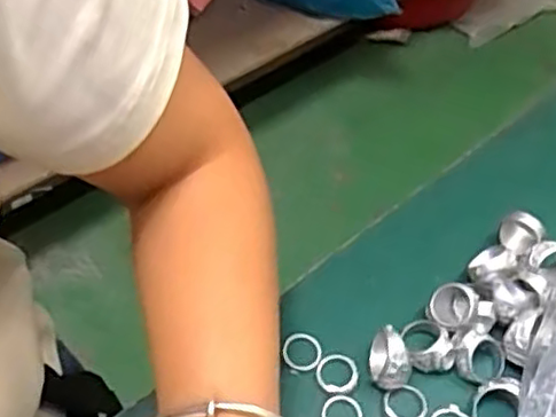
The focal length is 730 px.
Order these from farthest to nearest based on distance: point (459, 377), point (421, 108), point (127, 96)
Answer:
point (421, 108)
point (459, 377)
point (127, 96)

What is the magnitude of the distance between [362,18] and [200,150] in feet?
3.10

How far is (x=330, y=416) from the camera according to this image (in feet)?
1.22

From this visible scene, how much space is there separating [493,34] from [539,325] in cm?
119.1

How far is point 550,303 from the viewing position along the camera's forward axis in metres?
0.39

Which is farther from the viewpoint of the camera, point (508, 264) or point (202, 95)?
point (508, 264)

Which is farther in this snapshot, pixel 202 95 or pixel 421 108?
pixel 421 108

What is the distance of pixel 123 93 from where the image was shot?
0.28 metres

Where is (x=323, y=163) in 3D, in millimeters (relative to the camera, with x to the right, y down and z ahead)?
(83, -83, 1319)

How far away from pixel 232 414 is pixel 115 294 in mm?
943

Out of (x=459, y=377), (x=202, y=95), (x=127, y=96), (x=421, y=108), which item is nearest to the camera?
(x=127, y=96)

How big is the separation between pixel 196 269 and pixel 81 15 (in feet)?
0.44

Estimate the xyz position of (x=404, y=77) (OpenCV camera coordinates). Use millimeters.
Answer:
(251, -261, 1435)

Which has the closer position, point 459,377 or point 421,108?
point 459,377

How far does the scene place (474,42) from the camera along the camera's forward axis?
4.825ft

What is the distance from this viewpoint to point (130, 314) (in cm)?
120.9

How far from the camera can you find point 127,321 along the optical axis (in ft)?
3.97

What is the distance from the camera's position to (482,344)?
39.4 centimetres

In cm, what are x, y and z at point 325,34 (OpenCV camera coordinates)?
(7.9, -29.1, 120.7)

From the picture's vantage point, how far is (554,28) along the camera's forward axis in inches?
59.48

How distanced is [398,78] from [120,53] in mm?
1217

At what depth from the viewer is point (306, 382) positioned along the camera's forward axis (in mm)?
380

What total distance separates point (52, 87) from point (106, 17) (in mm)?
32
